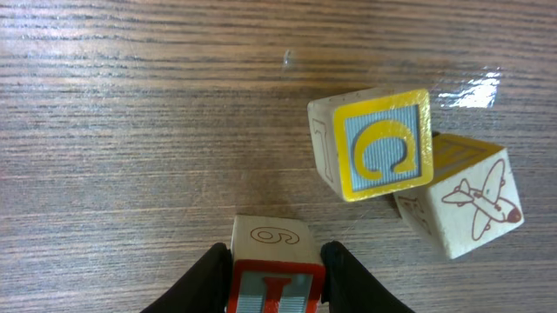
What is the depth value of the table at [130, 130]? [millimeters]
101 mm

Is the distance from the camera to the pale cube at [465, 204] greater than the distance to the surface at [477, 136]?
nope

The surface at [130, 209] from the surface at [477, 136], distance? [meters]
0.145 m

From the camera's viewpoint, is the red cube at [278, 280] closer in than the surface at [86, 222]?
yep

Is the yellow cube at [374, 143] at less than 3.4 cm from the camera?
nope

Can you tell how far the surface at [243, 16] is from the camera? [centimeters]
9.7 cm

